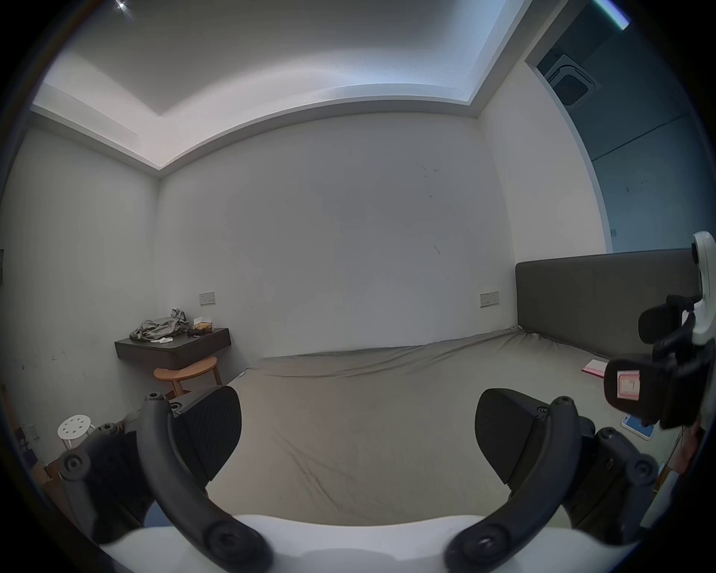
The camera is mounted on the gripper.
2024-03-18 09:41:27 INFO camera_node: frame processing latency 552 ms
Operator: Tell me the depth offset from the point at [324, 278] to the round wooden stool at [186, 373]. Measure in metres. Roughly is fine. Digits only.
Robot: -0.6
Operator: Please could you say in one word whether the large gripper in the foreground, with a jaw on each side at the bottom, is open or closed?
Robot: Open
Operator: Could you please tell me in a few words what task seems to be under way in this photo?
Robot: Handling small flat items on a bed
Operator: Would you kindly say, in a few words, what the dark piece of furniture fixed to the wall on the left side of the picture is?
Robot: A small wall-mounted desk
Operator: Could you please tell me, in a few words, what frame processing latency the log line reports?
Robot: 552 ms
